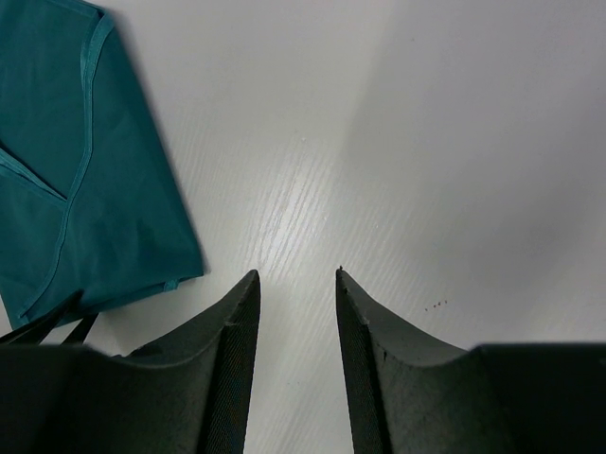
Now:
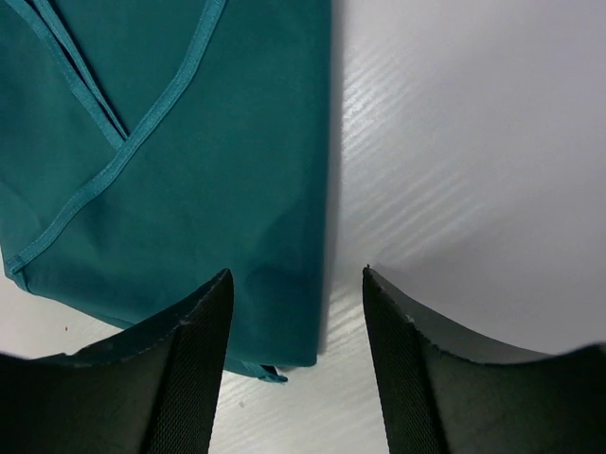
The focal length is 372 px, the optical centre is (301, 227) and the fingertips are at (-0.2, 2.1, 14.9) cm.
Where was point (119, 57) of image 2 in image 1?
[46, 157]
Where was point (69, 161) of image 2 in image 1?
[39, 234]
